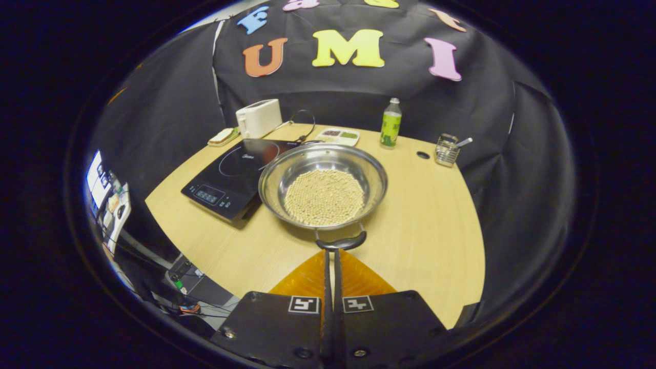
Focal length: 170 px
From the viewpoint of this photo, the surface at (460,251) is 24.5 cm away.
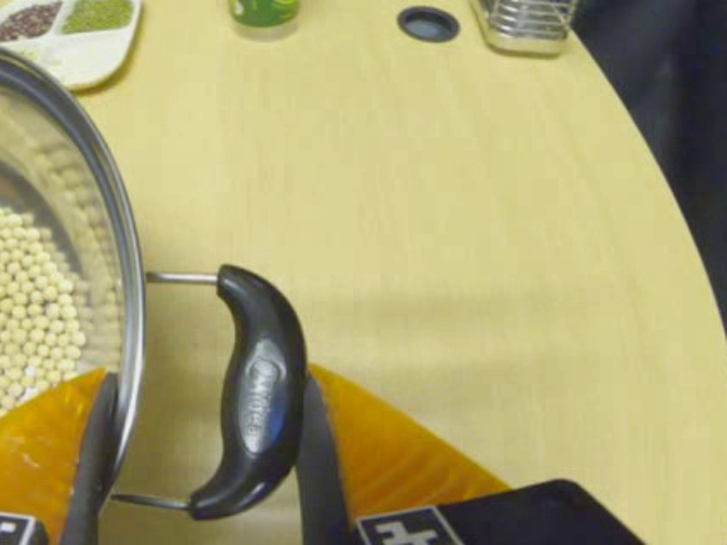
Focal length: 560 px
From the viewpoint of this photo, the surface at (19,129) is 17.4 cm away.
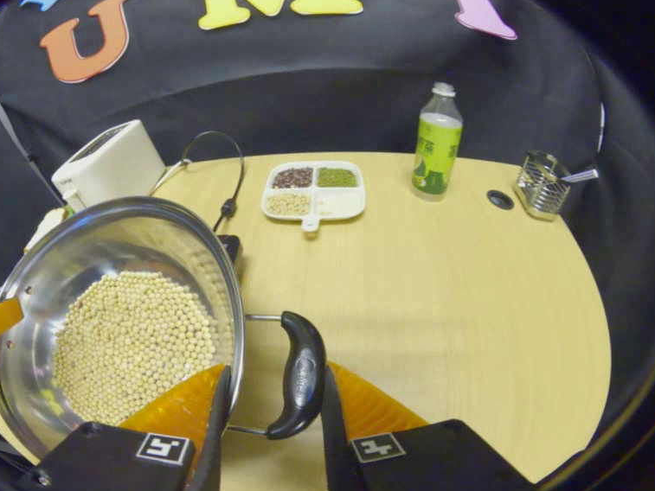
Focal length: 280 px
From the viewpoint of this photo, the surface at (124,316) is 19.8 cm away.
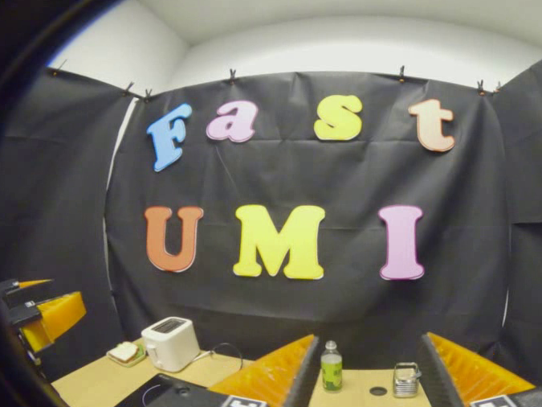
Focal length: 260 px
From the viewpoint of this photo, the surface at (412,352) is 73.1 cm away.
